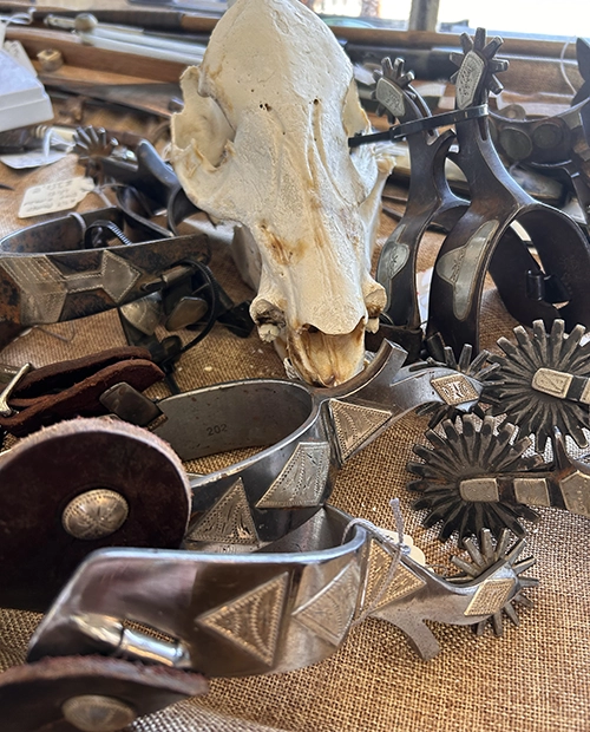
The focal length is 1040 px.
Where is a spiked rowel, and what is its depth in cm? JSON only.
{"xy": [472, 478], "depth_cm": 45.8}
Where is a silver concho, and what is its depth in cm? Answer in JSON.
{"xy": [94, 514], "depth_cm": 37.5}
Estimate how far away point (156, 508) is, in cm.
38.2
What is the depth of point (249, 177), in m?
0.529
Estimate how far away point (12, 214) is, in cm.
78.4
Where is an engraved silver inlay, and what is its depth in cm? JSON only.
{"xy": [465, 267], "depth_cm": 52.3}
